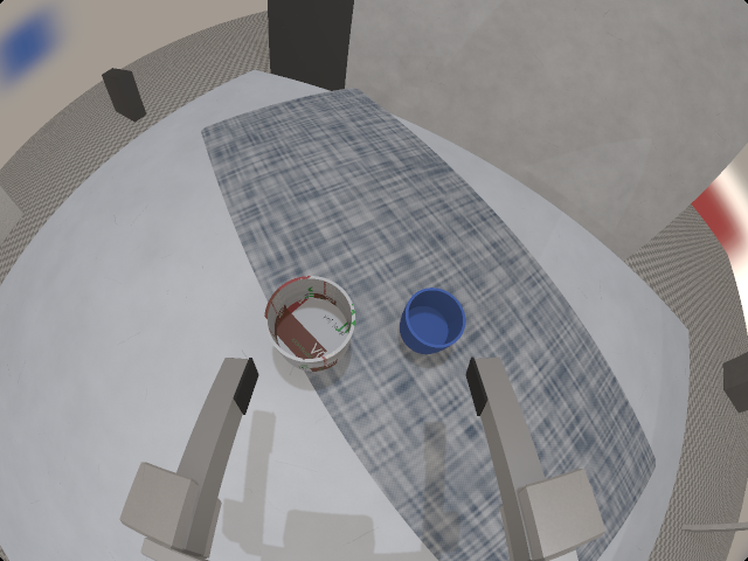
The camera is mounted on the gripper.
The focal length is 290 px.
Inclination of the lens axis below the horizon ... 61 degrees
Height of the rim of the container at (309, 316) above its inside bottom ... 2.6 cm
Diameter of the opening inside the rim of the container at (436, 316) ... 3.6 cm
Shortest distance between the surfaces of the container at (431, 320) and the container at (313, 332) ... 3.1 cm
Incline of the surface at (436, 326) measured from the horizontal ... 0 degrees
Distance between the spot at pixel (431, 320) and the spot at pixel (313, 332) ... 8.0 cm
